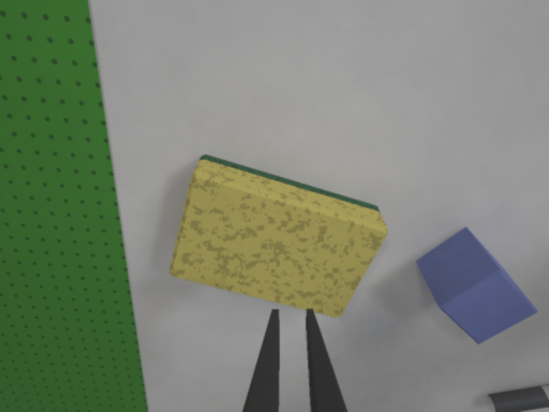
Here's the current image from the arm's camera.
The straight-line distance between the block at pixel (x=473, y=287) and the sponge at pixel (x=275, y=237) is 0.100 m.
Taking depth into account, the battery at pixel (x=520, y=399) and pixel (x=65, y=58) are 1.224 m apart.
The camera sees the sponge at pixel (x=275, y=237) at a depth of 0.193 m.
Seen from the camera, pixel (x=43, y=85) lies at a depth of 1.100 m.
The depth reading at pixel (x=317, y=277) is 0.205 m.
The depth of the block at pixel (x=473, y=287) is 0.187 m.
